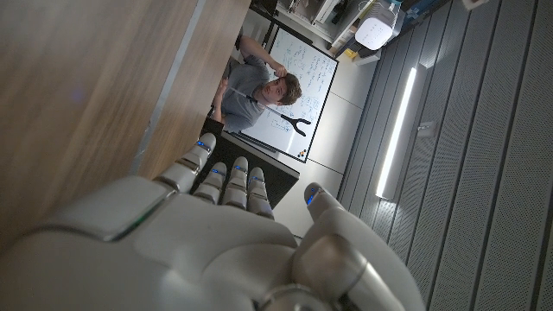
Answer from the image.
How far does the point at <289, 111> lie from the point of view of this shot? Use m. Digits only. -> 2.11
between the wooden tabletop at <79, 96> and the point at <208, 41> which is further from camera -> point at <208, 41>
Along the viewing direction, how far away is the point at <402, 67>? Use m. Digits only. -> 2.21
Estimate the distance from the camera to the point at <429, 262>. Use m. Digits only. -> 1.30
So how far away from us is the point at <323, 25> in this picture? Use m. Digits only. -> 2.30
